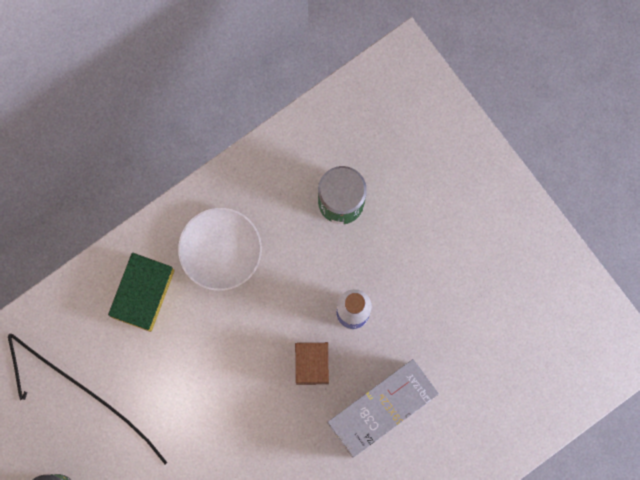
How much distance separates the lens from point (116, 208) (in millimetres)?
3259

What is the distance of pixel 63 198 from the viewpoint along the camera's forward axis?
3.257 meters

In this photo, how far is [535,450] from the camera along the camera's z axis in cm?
228.8

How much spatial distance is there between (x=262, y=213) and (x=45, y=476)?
1.726 feet

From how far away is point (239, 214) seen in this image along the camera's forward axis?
2.316 m

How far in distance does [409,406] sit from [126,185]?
4.123 ft

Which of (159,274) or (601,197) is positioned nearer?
(159,274)

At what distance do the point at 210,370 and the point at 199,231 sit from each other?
21.9 centimetres

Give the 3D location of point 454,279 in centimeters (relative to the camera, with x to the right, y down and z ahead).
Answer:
(21.2, 6.2, 232.7)

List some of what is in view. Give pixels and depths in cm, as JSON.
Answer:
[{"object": "block", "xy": [312, 363], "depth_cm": 223.7}, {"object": "sponge", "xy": [141, 292], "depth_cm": 228.4}]

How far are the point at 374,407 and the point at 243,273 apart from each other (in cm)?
30.3

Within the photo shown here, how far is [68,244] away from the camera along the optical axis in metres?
3.247

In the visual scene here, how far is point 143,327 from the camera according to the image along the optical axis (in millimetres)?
2277

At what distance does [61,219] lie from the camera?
3255 millimetres

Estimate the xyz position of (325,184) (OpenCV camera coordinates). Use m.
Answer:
(0.008, -0.084, 2.237)

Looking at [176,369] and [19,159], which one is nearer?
[176,369]

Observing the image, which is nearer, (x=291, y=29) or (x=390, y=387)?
(x=390, y=387)

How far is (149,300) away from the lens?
2283 millimetres
